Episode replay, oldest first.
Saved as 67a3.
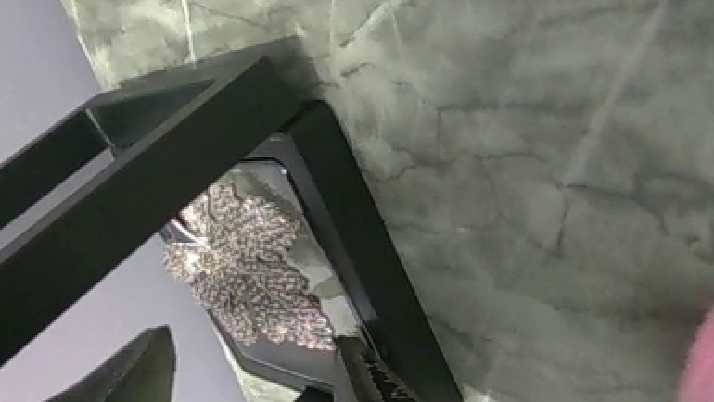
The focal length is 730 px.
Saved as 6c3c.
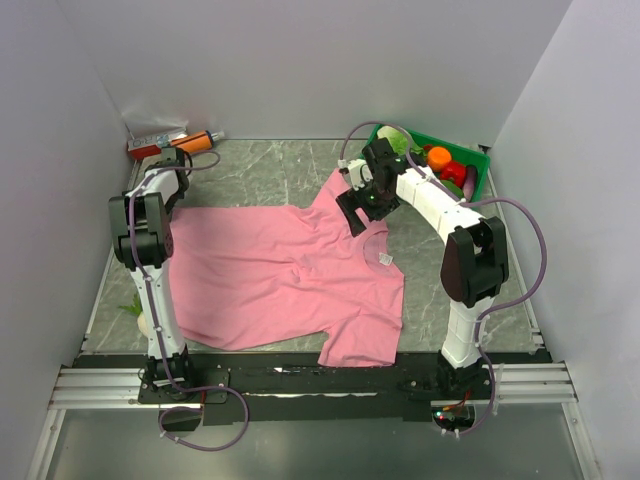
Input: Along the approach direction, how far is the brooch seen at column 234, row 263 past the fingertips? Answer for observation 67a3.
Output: Around 0.015 m.
